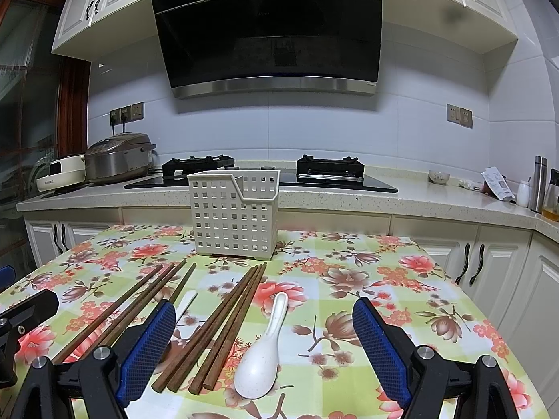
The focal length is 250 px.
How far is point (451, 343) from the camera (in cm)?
20.3
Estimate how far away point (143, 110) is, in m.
1.09
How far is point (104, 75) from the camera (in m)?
1.03
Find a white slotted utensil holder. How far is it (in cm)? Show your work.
Location: (235, 205)
Endpoints: (192, 215), (277, 215)
Size in the image = 277 - 192 = 85 px
Actual size ≈ 14.9 cm
Depth = focal length × actual size / size in the image = 250 × 14.9 / 85 = 43.8 cm
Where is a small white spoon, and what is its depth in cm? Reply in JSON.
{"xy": [255, 374], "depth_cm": 18.3}
